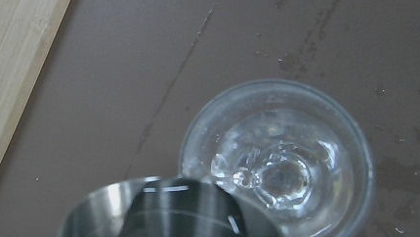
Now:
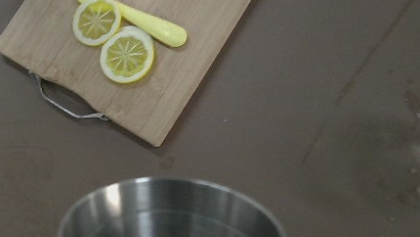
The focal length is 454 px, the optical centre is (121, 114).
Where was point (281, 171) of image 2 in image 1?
hidden
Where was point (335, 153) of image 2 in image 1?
hidden
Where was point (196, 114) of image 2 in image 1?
[11, 174]
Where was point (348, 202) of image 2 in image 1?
out of view
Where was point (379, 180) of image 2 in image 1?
hidden
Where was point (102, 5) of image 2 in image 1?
out of view
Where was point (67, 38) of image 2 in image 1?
out of view
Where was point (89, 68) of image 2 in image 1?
out of view
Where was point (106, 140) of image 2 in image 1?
out of view
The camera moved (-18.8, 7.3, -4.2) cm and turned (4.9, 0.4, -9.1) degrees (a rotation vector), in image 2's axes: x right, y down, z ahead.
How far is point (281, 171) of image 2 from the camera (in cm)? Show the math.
Match in image 1: hidden, so can't triangulate
Depth ≈ 40.9 cm
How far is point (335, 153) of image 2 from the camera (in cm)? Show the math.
Match in image 1: hidden, so can't triangulate
Depth ≈ 39.8 cm
